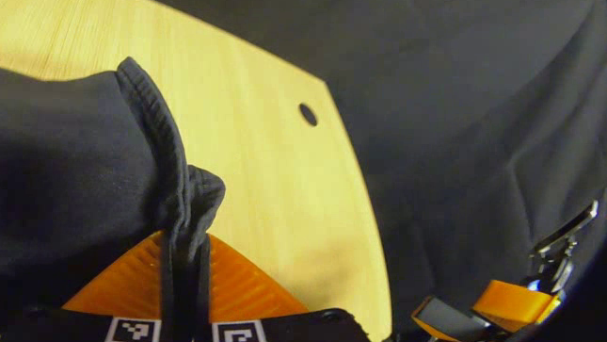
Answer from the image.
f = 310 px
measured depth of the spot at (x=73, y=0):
252mm.
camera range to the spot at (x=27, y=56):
199mm.
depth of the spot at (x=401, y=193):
905mm.
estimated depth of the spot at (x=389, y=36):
550mm.
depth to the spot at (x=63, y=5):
239mm.
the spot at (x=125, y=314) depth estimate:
73mm.
